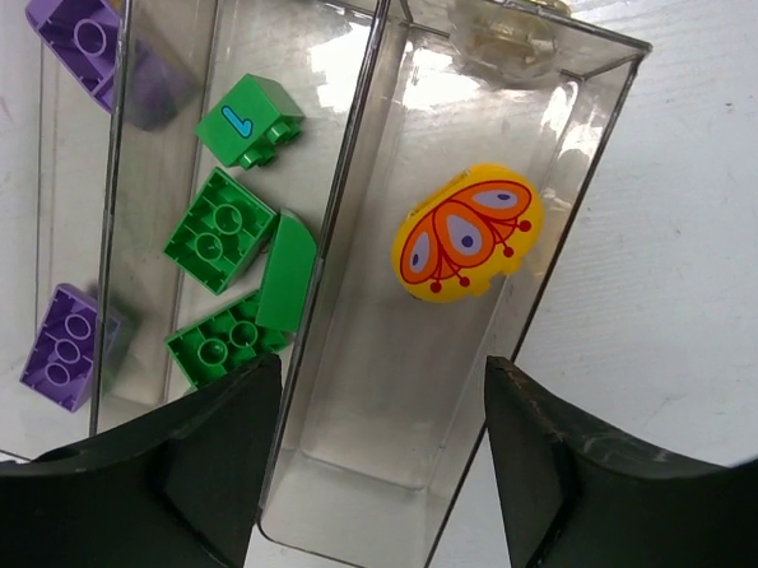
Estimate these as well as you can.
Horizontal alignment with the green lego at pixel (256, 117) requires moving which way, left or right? Left.
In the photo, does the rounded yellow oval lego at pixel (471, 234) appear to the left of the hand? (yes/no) No.
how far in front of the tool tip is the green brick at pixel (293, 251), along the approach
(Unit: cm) 6.6 centimetres.
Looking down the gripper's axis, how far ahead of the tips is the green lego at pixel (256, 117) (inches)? 3.7 inches.
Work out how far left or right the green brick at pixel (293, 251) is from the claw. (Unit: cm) Left by 3.8 centimetres.
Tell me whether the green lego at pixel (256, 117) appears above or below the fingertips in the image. Above.
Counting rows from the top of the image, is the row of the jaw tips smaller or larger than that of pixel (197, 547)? Smaller.
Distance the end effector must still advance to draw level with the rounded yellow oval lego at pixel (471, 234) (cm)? 6.5 centimetres.
